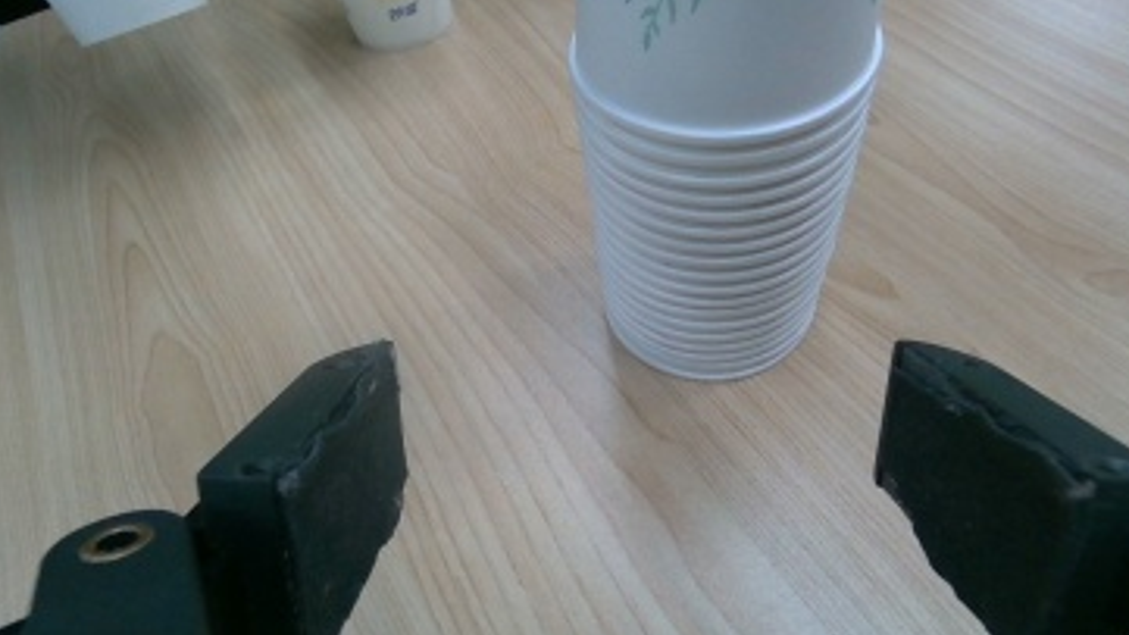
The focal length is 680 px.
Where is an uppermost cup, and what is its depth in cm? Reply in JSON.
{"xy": [714, 51], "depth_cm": 13.0}
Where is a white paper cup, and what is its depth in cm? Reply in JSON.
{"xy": [107, 4], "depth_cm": 26.1}
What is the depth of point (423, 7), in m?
0.34
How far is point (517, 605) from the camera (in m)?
0.18
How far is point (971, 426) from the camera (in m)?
0.08
